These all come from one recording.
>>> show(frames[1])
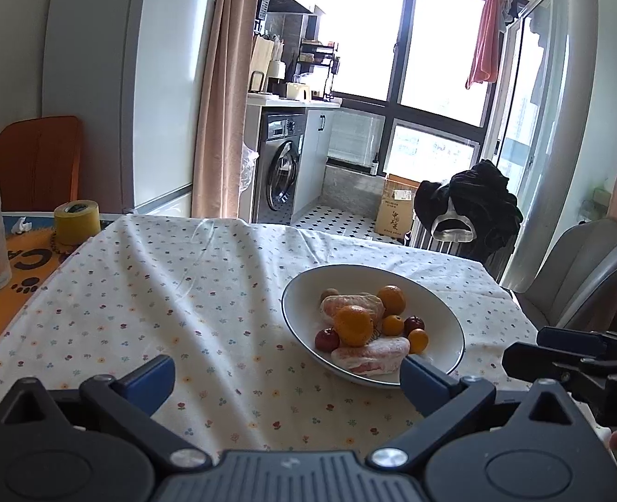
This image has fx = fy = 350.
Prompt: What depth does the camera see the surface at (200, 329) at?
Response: 13.2 inches

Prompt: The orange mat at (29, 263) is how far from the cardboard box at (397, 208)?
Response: 94.2 inches

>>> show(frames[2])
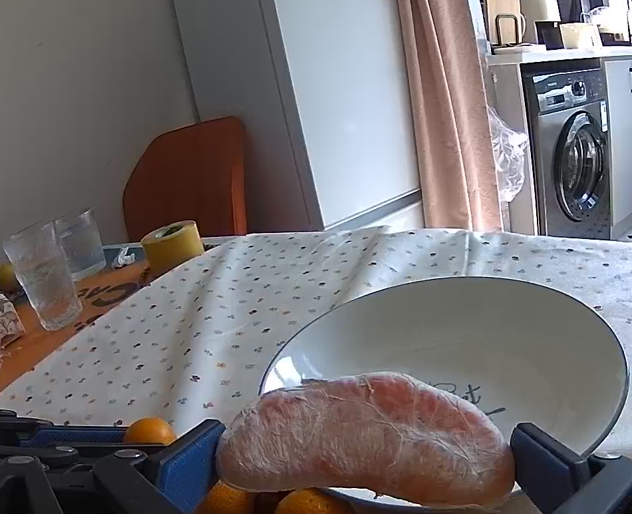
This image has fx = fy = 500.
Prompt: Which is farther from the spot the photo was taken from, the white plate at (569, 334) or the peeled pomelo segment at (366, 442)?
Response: The white plate

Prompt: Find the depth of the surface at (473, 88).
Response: 48.7 inches

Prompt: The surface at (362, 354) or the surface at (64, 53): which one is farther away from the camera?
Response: The surface at (64, 53)

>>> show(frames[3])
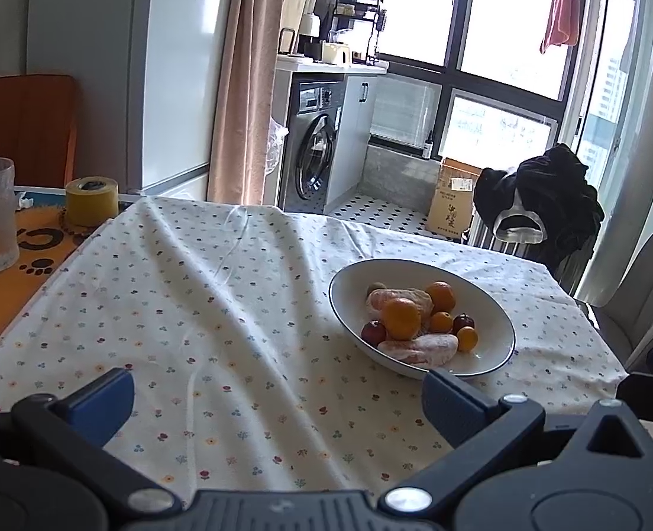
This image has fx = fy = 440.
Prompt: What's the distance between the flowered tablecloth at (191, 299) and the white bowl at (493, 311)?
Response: 13.3 inches

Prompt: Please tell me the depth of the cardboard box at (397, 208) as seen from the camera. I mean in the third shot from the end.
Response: 98.5 inches

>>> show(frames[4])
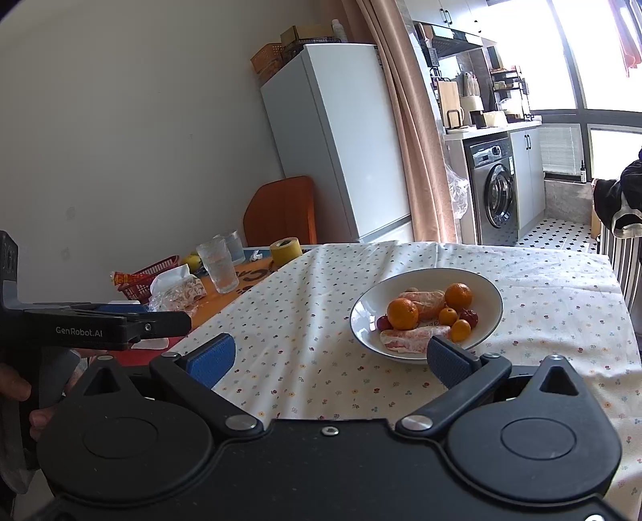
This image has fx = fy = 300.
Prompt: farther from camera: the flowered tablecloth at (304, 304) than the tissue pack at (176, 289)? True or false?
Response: False

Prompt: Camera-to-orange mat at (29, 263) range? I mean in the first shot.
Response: 15.3 inches

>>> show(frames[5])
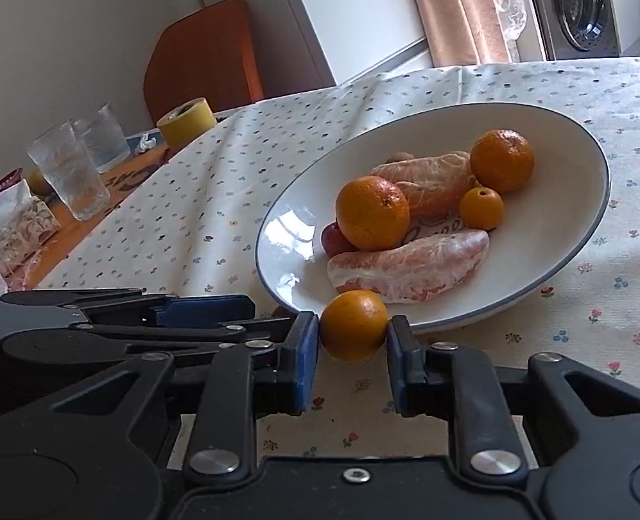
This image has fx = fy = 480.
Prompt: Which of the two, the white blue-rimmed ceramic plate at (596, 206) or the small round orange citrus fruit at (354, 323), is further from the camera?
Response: The white blue-rimmed ceramic plate

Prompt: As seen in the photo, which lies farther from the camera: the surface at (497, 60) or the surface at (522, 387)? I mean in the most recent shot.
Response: The surface at (497, 60)

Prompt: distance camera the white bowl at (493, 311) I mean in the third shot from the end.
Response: 19.0 inches

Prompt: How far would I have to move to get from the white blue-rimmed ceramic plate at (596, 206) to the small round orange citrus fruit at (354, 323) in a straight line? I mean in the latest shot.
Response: 5.6 inches

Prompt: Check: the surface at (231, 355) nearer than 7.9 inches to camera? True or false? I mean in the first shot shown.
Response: False

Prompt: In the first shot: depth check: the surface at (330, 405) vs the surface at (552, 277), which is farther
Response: The surface at (552, 277)

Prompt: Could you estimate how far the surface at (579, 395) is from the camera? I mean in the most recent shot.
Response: 3.0 inches

